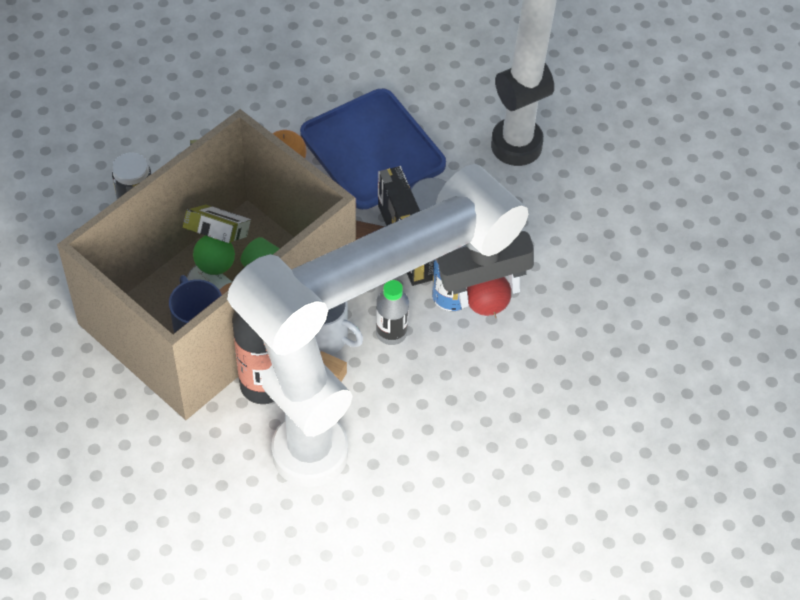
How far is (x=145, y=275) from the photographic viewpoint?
8.591 ft

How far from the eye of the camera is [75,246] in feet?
7.912

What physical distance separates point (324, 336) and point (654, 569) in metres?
0.624

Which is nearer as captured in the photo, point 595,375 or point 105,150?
point 595,375

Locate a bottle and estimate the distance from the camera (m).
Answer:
(392,314), 2.494 m

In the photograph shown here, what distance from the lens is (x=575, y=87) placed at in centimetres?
289.0

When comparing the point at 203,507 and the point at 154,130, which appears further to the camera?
the point at 154,130

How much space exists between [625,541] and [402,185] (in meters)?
0.695

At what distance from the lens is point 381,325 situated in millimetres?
2530

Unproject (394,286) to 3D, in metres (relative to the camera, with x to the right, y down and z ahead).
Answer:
(-0.009, -0.021, 2.479)

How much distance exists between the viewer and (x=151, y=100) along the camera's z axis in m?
2.849

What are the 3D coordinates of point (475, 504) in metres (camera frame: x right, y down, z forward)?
(0.115, 0.312, 2.409)

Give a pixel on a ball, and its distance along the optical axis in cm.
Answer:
[213,255], 252.2 cm

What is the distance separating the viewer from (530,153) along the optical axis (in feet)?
9.050

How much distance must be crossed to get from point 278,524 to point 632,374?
2.037ft

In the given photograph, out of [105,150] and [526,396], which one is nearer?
[526,396]

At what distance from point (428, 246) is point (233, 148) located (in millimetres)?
569

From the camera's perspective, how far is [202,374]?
242.6 cm

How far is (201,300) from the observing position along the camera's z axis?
2545mm
